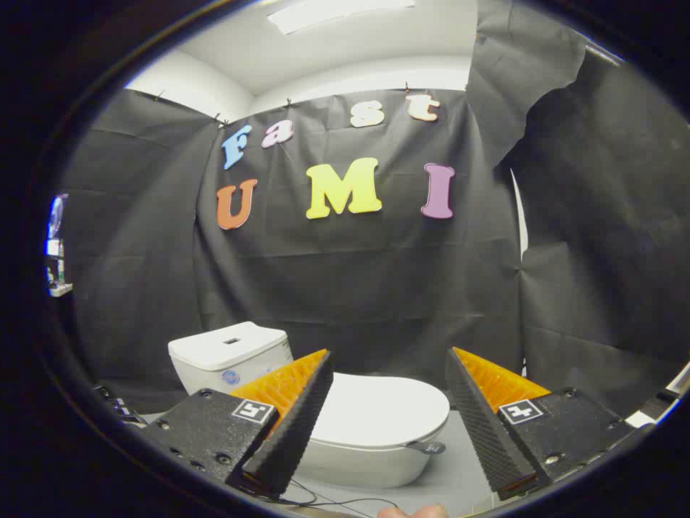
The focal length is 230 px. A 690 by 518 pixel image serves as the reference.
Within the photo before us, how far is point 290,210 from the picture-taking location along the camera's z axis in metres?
1.202

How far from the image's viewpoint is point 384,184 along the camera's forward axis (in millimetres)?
1066

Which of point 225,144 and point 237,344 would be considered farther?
point 225,144

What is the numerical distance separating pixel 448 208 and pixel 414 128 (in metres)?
0.546

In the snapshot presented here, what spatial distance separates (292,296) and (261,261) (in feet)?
0.931

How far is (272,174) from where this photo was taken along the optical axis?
1.236 metres

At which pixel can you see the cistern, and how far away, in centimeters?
(229, 354), 47.5 centimeters

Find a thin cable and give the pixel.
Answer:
[326,501]

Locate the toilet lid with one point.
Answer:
(387,410)

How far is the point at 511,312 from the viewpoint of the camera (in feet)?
2.498

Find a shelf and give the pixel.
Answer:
[57,270]

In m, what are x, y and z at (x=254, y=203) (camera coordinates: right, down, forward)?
(-0.553, -0.370, 1.264)

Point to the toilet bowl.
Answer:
(365, 464)

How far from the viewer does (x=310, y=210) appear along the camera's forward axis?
3.831 ft

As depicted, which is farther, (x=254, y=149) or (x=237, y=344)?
(x=254, y=149)

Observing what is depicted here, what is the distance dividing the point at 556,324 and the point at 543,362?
0.172m

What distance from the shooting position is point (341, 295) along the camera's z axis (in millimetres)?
1149

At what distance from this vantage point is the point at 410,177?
1032mm

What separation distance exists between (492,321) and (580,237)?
597mm

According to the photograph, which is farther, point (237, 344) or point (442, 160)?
point (442, 160)

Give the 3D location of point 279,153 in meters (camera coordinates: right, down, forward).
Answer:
(-0.433, -0.718, 1.229)

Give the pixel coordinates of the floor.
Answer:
(456, 467)

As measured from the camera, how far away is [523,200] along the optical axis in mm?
688
